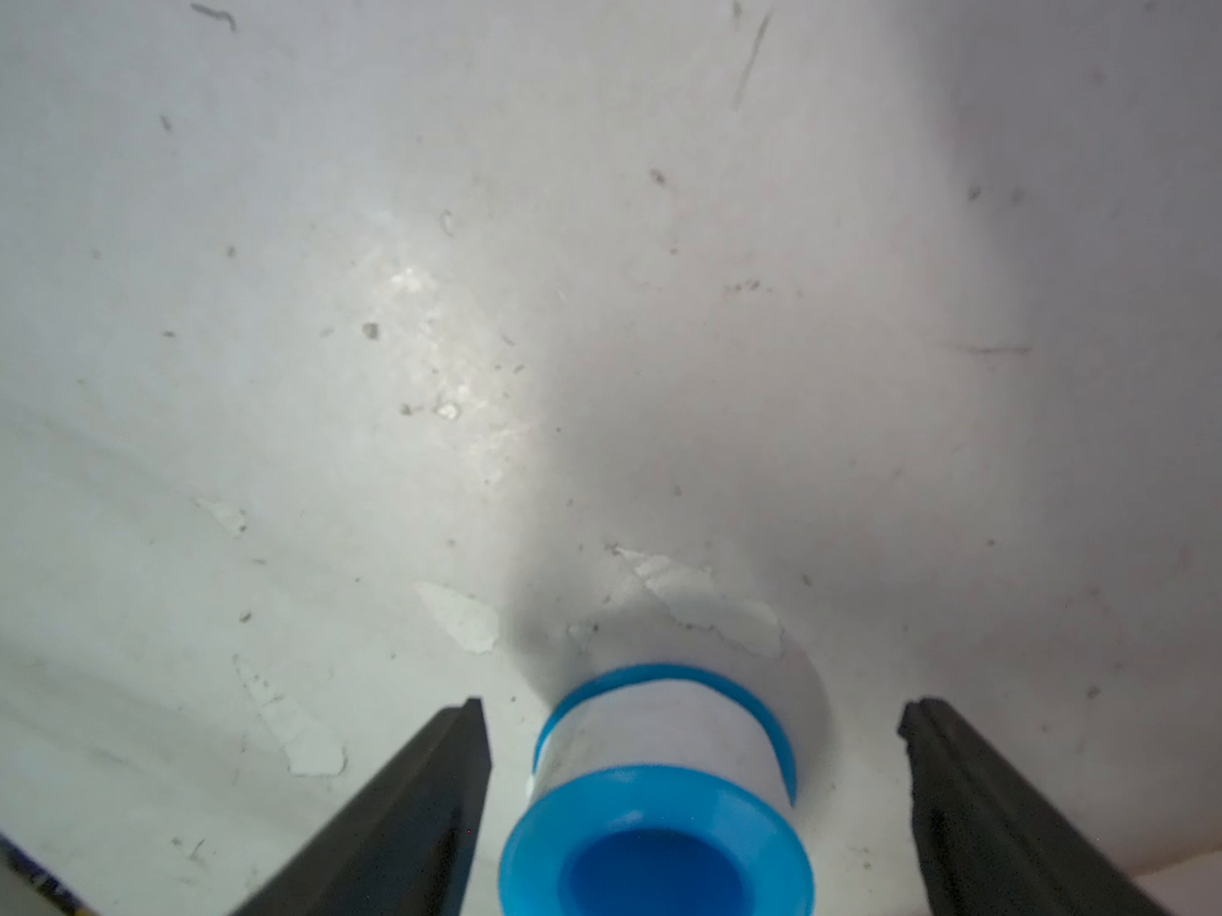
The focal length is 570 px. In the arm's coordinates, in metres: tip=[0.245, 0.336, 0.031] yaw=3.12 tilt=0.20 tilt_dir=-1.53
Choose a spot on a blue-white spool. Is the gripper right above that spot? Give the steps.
Blue-white spool: pixel (682, 810)
Going straight down, the gripper lands at: (690, 735)
Error right in the picture: about -0.001 m
Error up in the picture: about -0.005 m
Picture right, in the arm's axes = (cos(yaw), sin(yaw)) = (cos(3.12), sin(3.12)) = (-1.000, 0.022)
Picture up, in the arm's axes = (-sin(yaw), cos(yaw)) = (-0.022, -1.000)
Move = error right * picture right + error up * picture up = -0.001 * (-1.000, 0.022) + (-0.005) * (-0.022, -1.000) = (0.001, 0.005) m
New position = tip + move = (0.245, 0.336) + (0.001, 0.005) = (0.246, 0.341) m
Distance to move = sqrt(0.001^2 + 0.005^2) = 0.005 m
Lined up (within 0.02 m)? 0.005 < 0.02, so yes
